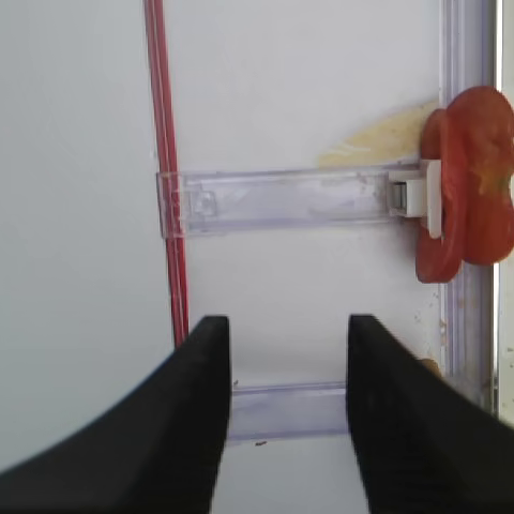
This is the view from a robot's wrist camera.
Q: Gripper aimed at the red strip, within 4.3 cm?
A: no
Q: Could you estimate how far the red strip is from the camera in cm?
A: 29.8
